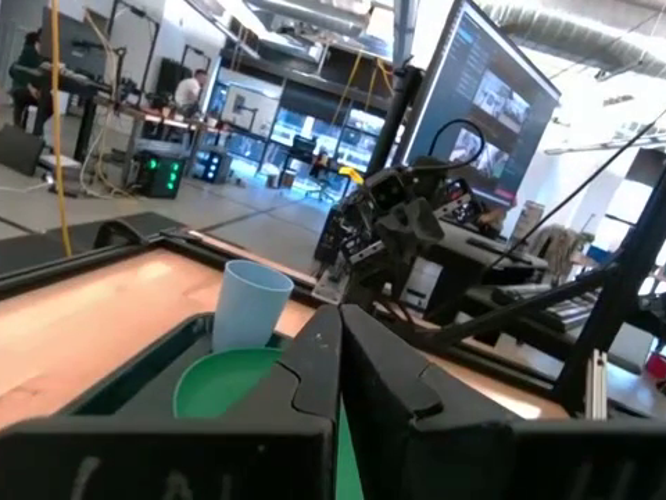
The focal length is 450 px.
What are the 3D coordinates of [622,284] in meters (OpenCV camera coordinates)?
(0.434, 0.052, 0.709)

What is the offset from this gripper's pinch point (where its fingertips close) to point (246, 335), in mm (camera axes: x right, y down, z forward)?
(-95, 72, 369)

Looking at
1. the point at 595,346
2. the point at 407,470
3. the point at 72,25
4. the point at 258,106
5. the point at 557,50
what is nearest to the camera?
the point at 407,470

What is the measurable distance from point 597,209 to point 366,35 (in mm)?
3186

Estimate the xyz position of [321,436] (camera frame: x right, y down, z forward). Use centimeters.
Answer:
(-0.1, 1.5, 3.5)

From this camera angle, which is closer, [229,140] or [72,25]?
[72,25]

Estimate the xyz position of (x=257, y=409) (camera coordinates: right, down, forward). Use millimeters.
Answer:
(-10, 21, 60)

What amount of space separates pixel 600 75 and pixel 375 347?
5.25 m

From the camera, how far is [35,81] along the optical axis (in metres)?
3.75

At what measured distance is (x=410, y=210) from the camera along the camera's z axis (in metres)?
0.58

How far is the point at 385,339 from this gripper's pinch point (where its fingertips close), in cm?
2.5

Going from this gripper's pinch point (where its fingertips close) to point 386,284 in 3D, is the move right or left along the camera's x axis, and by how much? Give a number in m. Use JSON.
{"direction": "right", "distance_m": 0.088}

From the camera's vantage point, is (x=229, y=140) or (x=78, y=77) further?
(x=229, y=140)

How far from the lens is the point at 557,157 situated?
16.594ft

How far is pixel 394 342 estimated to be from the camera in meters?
0.09

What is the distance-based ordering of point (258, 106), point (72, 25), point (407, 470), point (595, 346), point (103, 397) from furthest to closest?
1. point (258, 106)
2. point (72, 25)
3. point (595, 346)
4. point (103, 397)
5. point (407, 470)

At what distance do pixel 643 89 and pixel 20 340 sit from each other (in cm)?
554.5

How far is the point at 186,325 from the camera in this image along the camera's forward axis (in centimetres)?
49.2

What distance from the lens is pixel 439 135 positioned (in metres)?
1.16

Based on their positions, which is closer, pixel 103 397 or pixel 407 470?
pixel 407 470

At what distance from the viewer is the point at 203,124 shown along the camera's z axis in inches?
206.38

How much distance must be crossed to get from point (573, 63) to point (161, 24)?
4252 millimetres

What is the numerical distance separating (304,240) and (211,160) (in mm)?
1666

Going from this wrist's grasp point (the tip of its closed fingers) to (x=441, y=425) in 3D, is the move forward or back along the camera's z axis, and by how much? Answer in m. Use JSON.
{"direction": "back", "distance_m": 0.054}

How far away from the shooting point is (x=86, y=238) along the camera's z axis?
2853 mm

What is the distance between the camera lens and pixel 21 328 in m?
0.41
